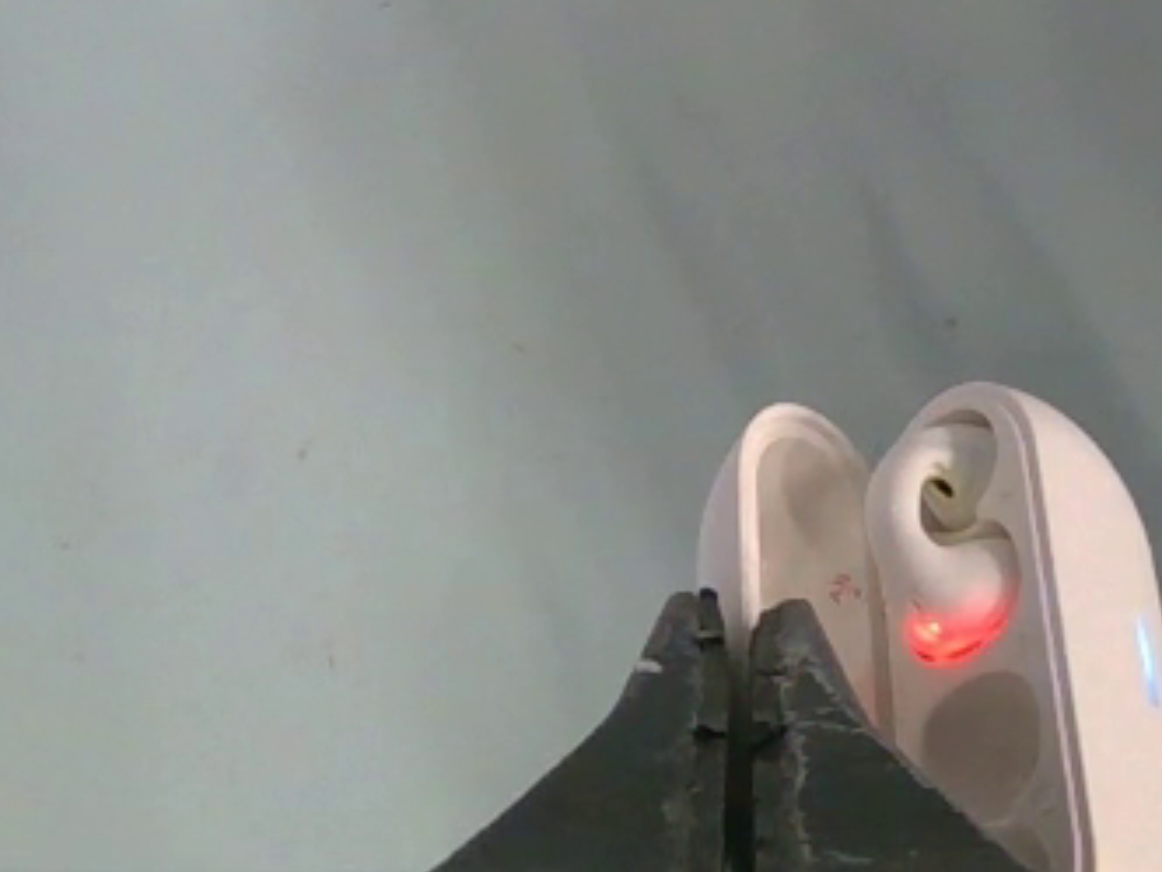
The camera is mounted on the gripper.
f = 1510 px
In reality, the curled white earbud is 1.1 centimetres wide.
The actual distance between the white charging case seen at <1037, 726> and the small red light seen at <946, 639> is close to 1.3 centimetres.
